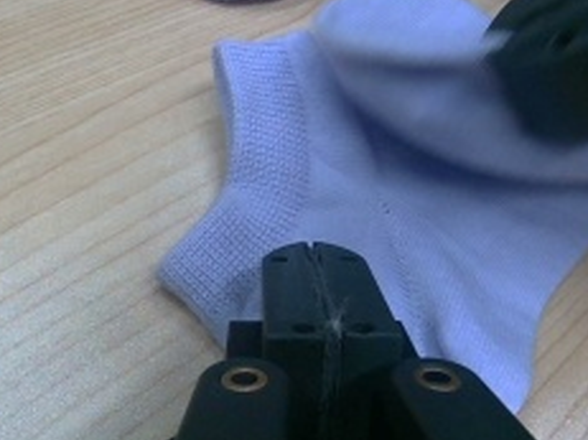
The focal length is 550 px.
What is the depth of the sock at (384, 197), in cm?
11.3
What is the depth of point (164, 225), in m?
0.122
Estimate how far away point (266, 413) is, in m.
0.064
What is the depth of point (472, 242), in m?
0.112
